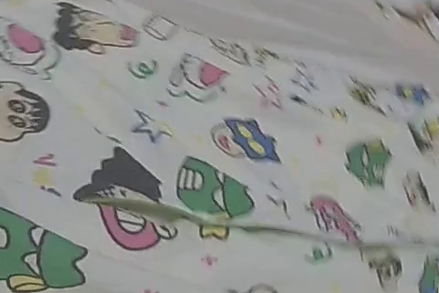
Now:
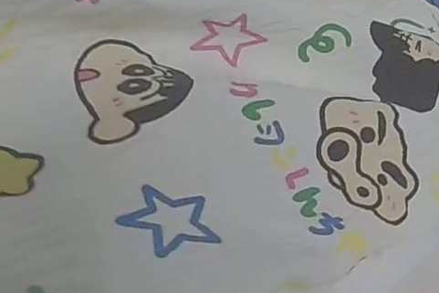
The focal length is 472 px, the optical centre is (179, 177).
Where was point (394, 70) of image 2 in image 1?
out of view
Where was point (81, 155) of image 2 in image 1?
out of view
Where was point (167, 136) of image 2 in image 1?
out of view
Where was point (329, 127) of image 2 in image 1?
out of view
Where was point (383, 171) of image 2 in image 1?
out of view
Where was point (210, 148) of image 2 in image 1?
out of view
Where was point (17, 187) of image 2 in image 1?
out of view
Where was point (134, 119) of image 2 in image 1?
out of view
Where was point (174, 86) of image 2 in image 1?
out of view
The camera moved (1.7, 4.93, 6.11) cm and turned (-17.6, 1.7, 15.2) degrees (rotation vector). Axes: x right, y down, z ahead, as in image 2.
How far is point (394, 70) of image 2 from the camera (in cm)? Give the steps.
Same point in image 1: out of view, so can't triangulate
Estimated depth ~ 18.8 cm
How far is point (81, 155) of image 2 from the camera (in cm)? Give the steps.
Same point in image 1: out of view, so can't triangulate
Estimated depth ~ 13.3 cm
